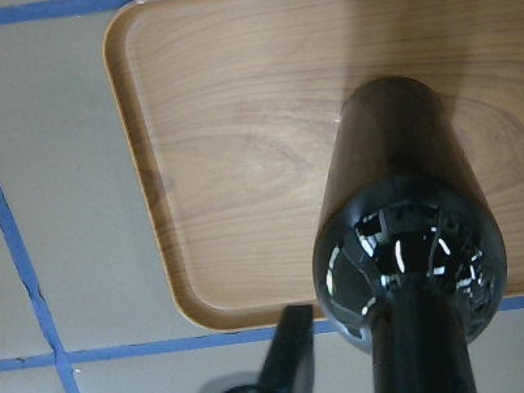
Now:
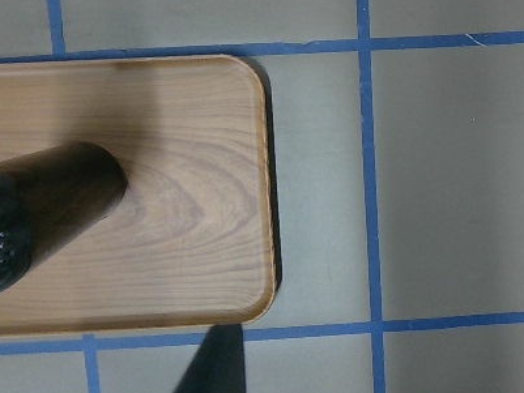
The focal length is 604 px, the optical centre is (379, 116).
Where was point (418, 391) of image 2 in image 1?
out of view
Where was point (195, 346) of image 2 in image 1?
out of view
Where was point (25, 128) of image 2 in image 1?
[307, 65]
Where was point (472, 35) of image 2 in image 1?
out of view
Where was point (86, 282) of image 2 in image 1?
hidden
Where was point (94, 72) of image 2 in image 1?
out of view
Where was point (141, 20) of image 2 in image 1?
out of view
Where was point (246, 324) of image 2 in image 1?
out of view
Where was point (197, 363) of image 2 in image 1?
on the gripper
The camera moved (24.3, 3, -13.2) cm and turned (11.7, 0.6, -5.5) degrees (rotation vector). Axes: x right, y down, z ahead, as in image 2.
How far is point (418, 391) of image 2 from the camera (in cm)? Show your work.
Match in image 1: out of view, so can't triangulate
Depth ≈ 52.1 cm
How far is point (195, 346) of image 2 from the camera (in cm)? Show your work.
Match in image 1: out of view, so can't triangulate
Depth ≈ 51.6 cm
